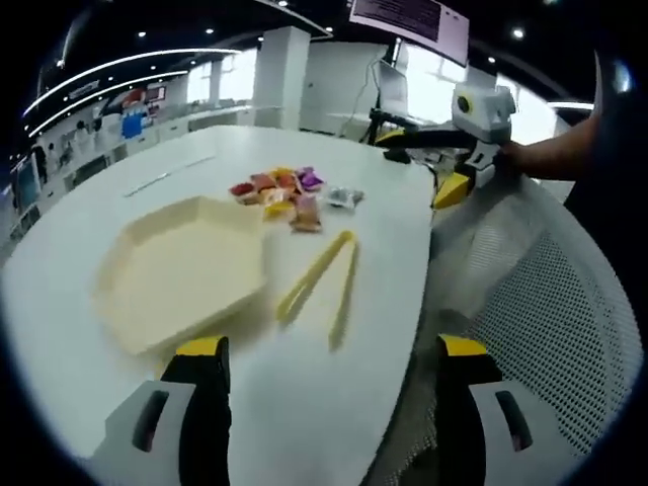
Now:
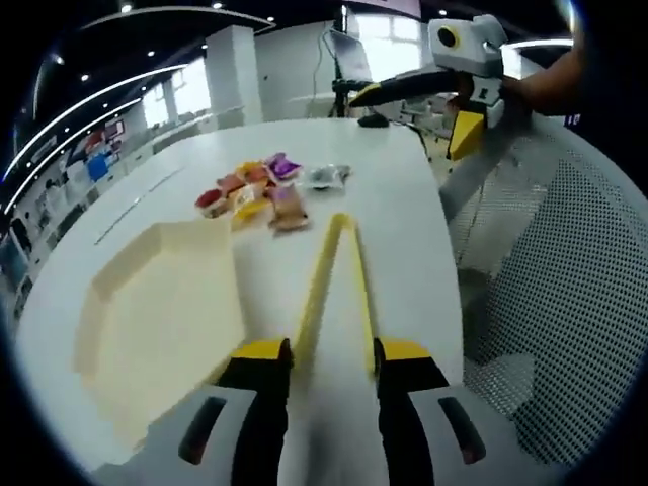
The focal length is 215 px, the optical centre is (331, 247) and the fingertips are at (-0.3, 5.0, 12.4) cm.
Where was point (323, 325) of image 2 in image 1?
[303, 307]
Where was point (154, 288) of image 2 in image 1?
[185, 245]
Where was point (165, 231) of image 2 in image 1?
[203, 204]
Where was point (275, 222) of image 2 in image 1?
[295, 222]
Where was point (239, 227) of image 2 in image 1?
[267, 219]
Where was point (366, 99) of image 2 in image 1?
[388, 142]
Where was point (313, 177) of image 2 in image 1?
[332, 195]
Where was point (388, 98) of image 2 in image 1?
[407, 145]
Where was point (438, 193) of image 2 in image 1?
[430, 233]
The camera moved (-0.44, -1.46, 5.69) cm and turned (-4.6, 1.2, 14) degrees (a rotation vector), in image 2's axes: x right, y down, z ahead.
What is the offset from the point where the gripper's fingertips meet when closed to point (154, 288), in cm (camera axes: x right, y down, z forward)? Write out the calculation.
Same point in image 1: (185, 245)
Lens distortion: too large to triangulate
Depth ~ 15.2 cm
Right of the camera ~ -17.1 cm
Down from the camera ~ 4.0 cm
From the fingertips = (right, down, depth) - fingertips = (-17.1, 4.0, 15.2) - (-0.3, 5.0, 12.4) = (-16.8, -1.0, 2.8) cm
Is that point where the fingertips would close? no
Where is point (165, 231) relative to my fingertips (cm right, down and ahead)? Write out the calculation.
Same point in image 1: (203, 204)
Lens distortion: too large to triangulate
Depth ~ 18.2 cm
Right of the camera ~ -18.1 cm
Down from the camera ~ -1.7 cm
From the fingertips = (right, down, depth) - fingertips = (-18.1, -1.7, 18.2) - (-0.3, 5.0, 12.4) = (-17.8, -6.7, 5.8) cm
Is that point where the fingertips would close? no
